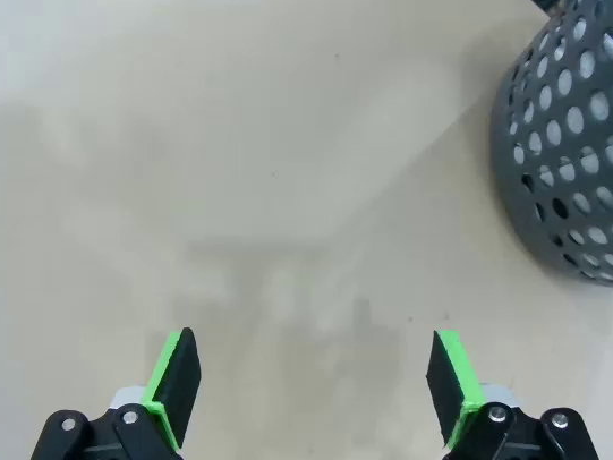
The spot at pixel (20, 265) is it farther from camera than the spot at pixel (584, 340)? No.
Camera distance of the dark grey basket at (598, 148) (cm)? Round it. 15 cm.
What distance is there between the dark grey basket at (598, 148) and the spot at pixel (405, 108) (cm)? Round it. 14 cm.
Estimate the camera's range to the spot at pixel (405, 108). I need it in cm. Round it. 27 cm.
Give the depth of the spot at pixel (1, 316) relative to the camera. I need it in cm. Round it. 21 cm.
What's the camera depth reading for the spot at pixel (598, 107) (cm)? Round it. 15 cm.
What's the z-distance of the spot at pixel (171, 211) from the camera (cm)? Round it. 24 cm.
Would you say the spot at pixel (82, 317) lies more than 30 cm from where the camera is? No.
